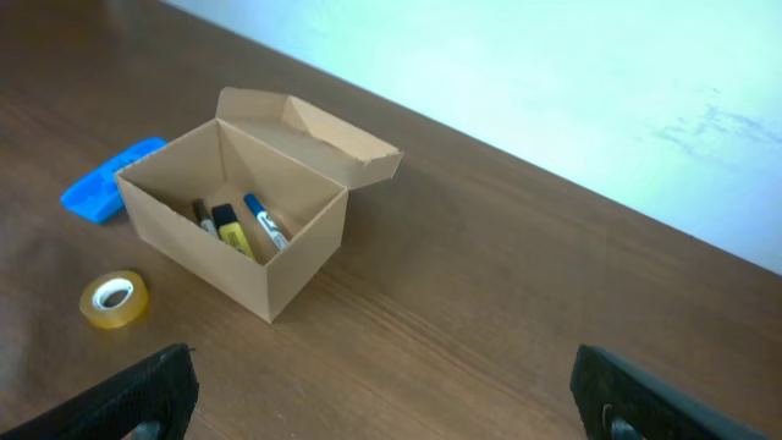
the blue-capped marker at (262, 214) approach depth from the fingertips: 15 inches.
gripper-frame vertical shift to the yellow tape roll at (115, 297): Down: 7 inches.
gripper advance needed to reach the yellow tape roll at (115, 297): 10 inches.
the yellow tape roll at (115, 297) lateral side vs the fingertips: Left.
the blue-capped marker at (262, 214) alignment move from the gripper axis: Left: 6 inches; down: 5 inches.
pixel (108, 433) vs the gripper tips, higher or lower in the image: Lower.
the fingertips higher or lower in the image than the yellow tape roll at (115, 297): Lower.
